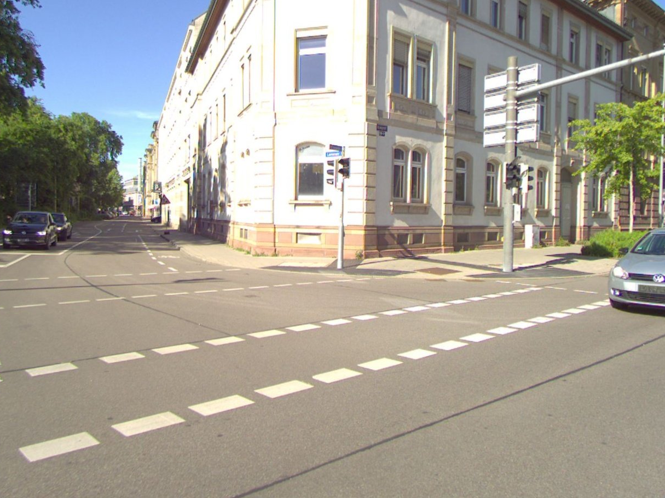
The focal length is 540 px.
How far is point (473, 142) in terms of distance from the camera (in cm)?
2336

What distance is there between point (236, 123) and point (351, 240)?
8.48 metres

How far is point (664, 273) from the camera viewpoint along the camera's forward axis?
954cm

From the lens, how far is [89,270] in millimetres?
13445

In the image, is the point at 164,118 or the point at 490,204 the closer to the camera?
the point at 490,204

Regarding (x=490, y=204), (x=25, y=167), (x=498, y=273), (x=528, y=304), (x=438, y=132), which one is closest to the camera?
(x=528, y=304)

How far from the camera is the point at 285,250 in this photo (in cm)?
1897

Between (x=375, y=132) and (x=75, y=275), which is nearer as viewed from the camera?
(x=75, y=275)

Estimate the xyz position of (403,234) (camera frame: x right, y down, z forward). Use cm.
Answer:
(248, -52, 2005)

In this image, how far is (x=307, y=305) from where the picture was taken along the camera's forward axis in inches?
366

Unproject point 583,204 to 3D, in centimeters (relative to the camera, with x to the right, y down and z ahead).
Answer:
(1351, -238, 3168)

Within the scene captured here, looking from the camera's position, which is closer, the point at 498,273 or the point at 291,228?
the point at 498,273

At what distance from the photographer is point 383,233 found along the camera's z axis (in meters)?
19.0

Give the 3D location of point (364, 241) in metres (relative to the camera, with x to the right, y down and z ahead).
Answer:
(1.02, -0.26, 18.33)

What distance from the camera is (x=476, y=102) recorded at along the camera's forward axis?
23244 mm

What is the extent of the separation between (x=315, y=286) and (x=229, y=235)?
14988 mm

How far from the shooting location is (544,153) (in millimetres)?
27915

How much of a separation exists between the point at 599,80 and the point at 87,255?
28936 millimetres

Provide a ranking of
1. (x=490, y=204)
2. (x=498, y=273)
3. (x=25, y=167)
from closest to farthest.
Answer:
(x=498, y=273)
(x=490, y=204)
(x=25, y=167)

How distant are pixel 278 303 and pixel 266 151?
10601mm

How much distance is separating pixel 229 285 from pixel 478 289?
17.4 ft

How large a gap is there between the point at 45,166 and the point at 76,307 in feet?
157

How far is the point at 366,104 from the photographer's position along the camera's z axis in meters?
18.0
